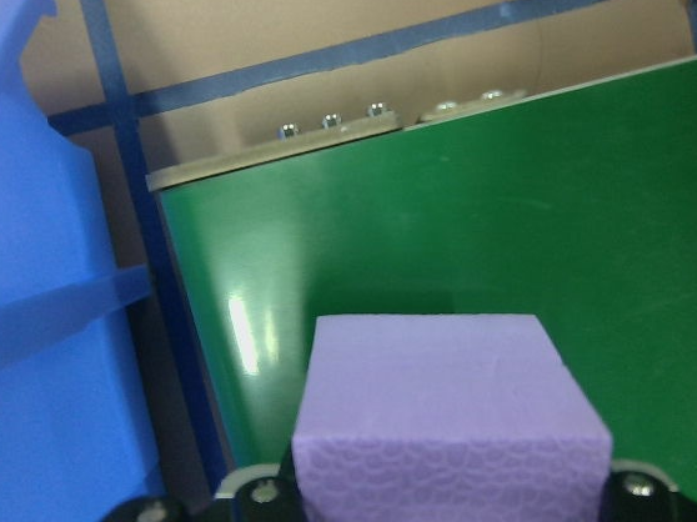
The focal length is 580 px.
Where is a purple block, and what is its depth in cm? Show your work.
Pixel: (445, 418)
Opposite edges: (299, 418), (598, 418)
Apparent span = 598 − 299 = 299 px
Actual span ≈ 6.2 cm
Distance from the camera = focal length × actual span ÷ apparent span = 580 × 6.2 ÷ 299 = 12.0 cm
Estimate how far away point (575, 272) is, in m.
0.177
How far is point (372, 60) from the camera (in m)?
0.242
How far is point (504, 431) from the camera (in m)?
0.114
